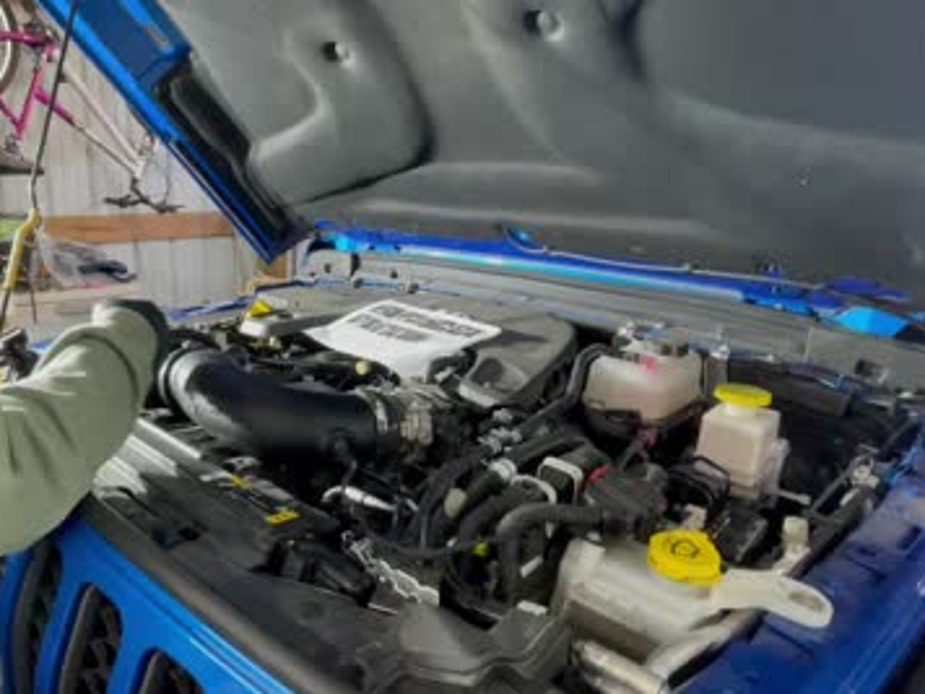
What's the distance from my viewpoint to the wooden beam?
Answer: 364.6 cm.
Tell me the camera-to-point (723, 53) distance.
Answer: 88.9 cm.
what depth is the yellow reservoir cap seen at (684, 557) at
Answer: 80.7 cm.
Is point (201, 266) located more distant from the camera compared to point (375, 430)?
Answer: Yes.
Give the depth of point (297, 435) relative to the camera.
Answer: 99.7 cm.
